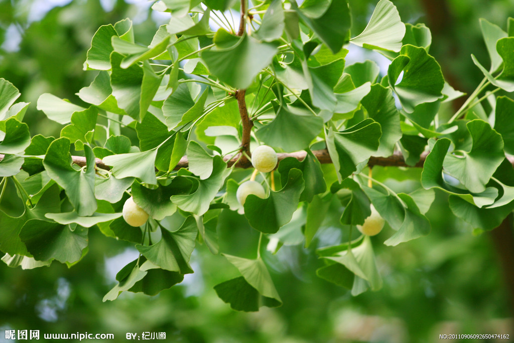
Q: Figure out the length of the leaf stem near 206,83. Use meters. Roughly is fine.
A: 0.05m
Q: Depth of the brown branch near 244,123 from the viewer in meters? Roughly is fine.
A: 0.59m
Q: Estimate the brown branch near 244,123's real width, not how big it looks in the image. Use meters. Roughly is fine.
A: 0.01m
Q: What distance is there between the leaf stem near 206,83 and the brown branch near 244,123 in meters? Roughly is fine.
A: 0.05m
